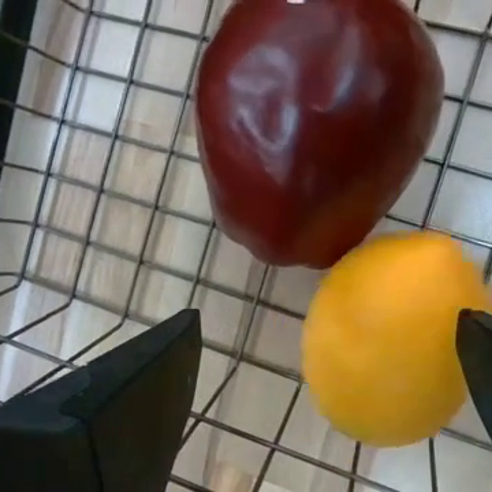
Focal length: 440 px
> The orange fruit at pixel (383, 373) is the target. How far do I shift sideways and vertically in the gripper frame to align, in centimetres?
Right by 1.6 cm and down by 2.0 cm
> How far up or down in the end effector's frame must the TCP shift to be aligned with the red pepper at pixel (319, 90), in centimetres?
Up by 5.5 cm
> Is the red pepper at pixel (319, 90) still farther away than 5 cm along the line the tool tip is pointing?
Nope
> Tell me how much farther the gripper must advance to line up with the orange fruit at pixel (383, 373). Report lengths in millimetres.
9 mm
